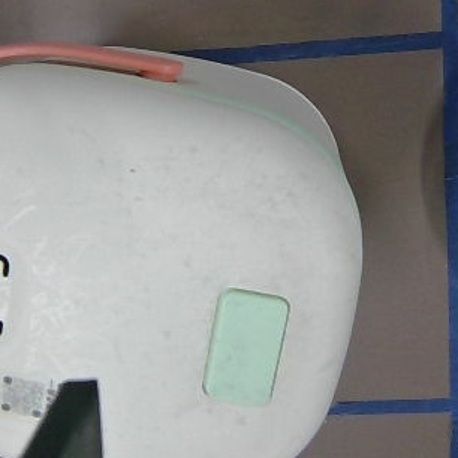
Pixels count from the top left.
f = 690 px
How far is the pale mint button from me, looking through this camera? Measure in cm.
24.8
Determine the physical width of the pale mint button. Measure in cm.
2.6
